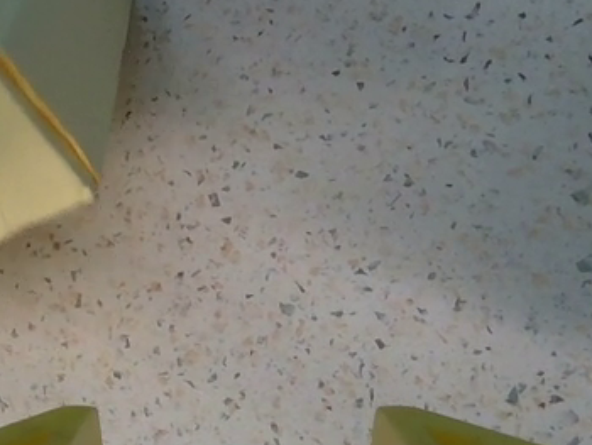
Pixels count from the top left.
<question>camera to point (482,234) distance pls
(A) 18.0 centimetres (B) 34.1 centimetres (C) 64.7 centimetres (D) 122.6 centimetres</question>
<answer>A</answer>
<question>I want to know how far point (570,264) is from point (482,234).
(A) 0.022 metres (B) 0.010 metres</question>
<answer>A</answer>
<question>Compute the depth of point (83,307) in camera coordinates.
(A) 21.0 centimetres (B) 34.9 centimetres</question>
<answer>A</answer>
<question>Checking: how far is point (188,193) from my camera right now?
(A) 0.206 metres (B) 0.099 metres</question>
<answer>A</answer>
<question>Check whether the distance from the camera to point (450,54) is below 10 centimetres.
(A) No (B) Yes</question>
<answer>A</answer>
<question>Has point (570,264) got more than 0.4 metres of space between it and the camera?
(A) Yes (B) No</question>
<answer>B</answer>
